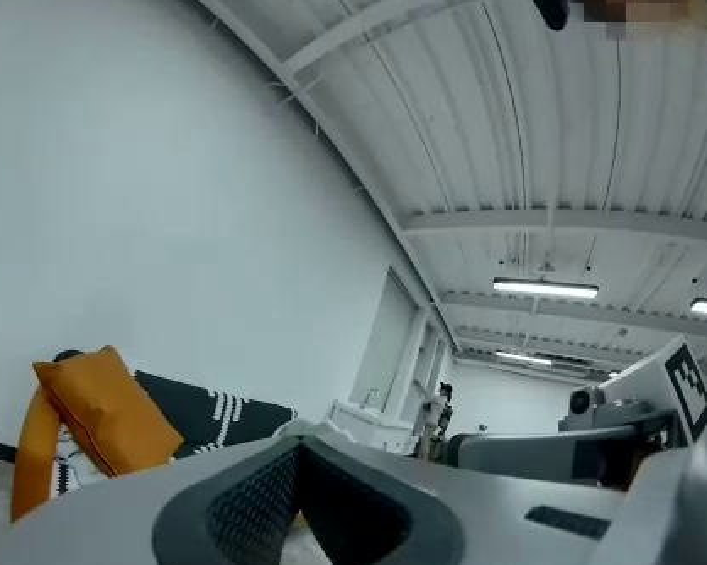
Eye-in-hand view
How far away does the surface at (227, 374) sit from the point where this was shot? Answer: About 1305 mm.
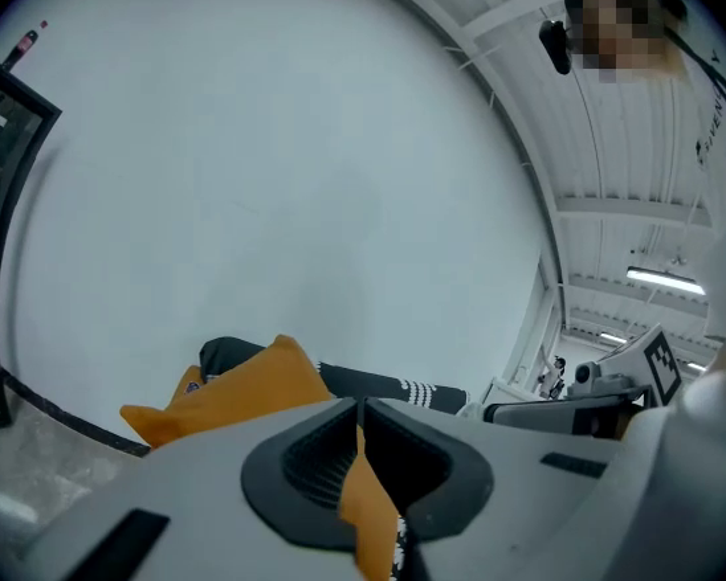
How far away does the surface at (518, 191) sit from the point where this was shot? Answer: About 1388 mm.
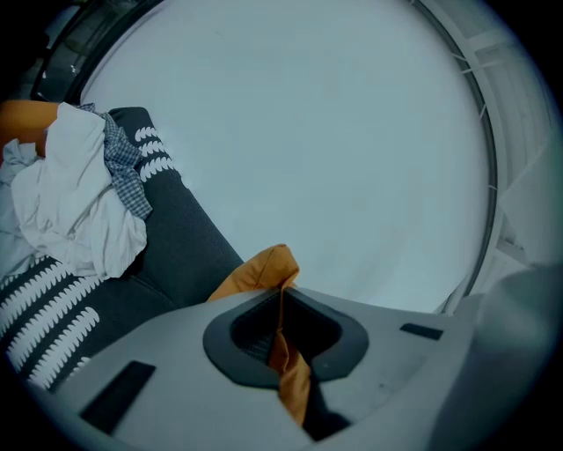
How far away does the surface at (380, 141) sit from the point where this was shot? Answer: About 329 mm.
